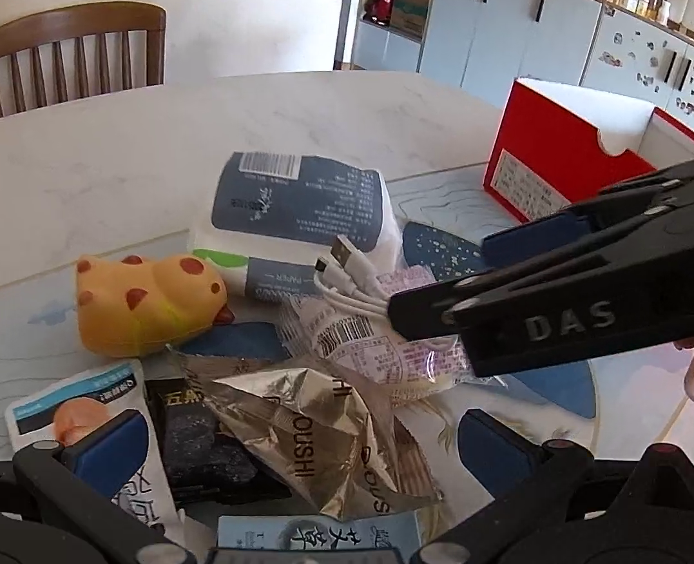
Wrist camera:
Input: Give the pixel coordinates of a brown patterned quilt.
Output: not in the image
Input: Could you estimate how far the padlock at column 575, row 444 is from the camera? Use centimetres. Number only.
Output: no padlock visible
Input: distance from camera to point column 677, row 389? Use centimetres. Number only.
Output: 27.5
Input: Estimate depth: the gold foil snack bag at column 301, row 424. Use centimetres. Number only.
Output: 13.7
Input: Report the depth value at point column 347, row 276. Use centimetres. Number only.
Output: 22.9
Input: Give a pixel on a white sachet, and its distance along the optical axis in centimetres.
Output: column 96, row 403, 18.7 cm
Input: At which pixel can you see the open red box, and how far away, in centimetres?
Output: column 559, row 153, 34.4 cm
